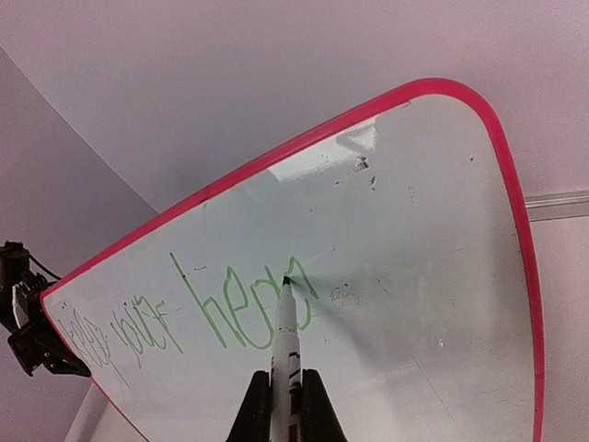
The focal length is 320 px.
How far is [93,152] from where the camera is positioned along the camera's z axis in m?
0.743

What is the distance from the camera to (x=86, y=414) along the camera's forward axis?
0.568 meters

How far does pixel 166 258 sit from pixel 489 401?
7.49 inches

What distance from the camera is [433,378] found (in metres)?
0.131

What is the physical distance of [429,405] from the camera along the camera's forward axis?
5.41 inches

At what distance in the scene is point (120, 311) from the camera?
205mm

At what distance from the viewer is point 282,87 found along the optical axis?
405mm

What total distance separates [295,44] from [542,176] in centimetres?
35.6

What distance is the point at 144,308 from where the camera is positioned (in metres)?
0.190

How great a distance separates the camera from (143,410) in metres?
0.267

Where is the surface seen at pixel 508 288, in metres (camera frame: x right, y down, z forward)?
(0.089, 0.027, 0.104)

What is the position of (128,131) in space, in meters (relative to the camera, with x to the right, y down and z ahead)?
(-0.348, -0.200, 0.621)

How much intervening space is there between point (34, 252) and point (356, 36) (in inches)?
31.64

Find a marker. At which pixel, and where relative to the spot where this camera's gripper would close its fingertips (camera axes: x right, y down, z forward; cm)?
(285,331), offset (-0.3, -1.2, 1.5)

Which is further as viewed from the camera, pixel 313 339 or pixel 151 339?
pixel 151 339

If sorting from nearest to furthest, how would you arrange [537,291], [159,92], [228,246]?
[537,291] < [228,246] < [159,92]

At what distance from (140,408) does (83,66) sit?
62.1 centimetres

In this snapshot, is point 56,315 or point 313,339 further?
point 56,315
